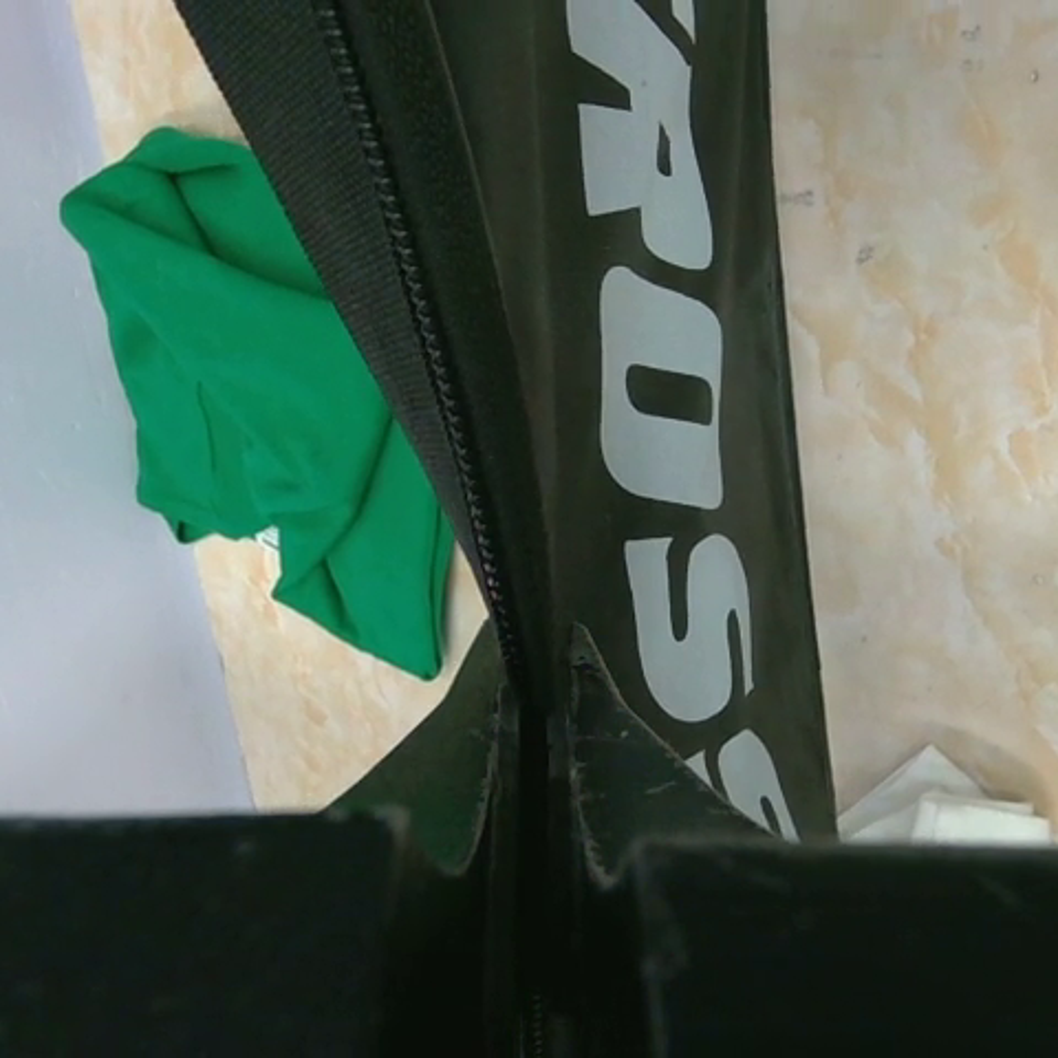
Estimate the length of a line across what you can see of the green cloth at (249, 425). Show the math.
True size ≈ 24.7 cm
Opposite edges: (108, 166), (372, 652)
Size in pixels = sqrt((372 - 108)^2 + (652 - 166)^2) = 553 px
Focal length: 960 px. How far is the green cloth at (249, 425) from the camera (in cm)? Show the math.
Distance = focal length * true size / size in pixels = 960 * 24.7 / 553 = 42.9 cm
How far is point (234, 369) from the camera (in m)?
0.402
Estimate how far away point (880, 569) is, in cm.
29.2
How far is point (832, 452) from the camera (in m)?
0.290
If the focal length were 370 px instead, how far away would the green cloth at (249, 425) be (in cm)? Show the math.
Distance = focal length * true size / size in pixels = 370 * 24.7 / 553 = 16.5 cm
